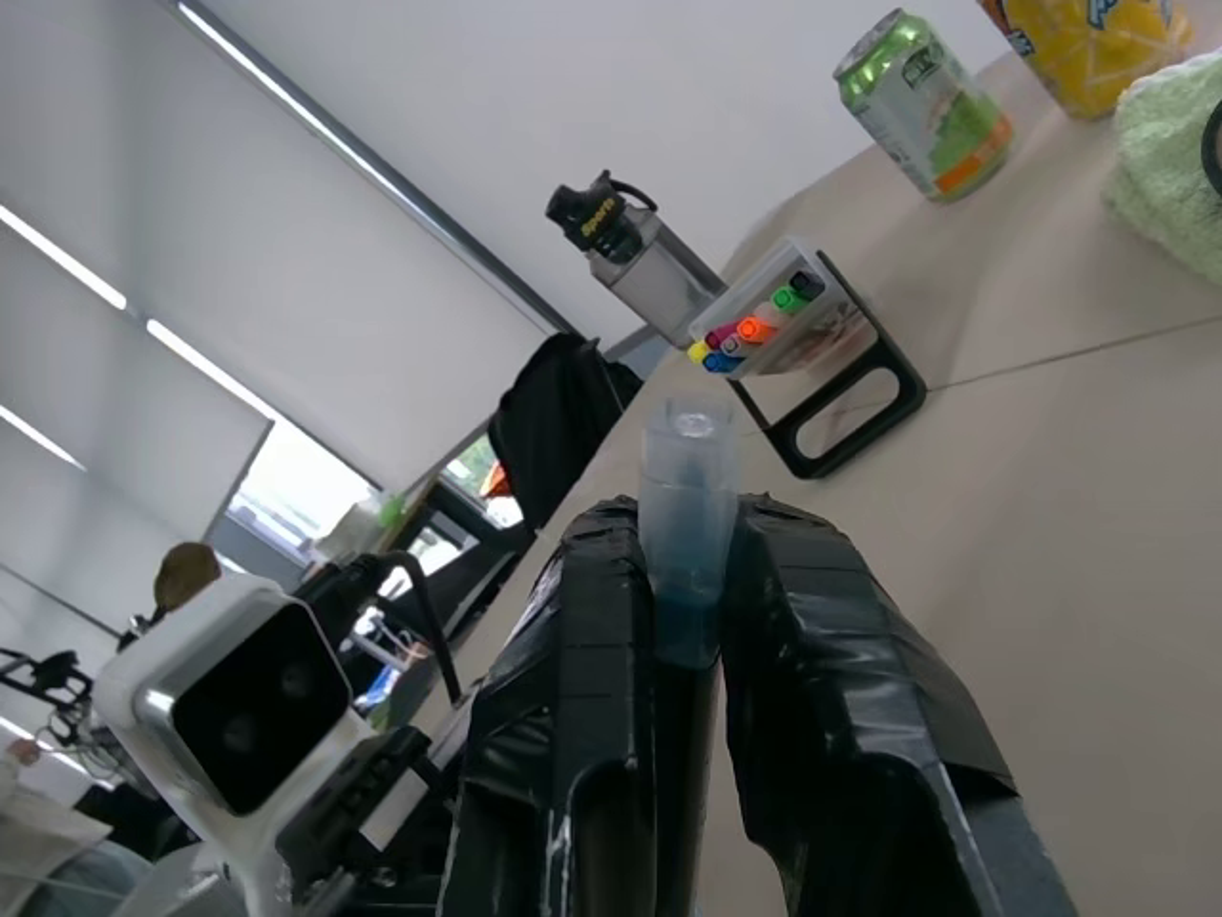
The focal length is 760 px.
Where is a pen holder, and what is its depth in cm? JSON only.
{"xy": [816, 335], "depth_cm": 39.0}
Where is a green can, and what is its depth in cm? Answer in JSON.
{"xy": [905, 86], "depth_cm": 43.1}
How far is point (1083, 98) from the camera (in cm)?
38.1
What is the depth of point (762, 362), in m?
0.390
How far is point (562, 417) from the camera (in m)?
1.027
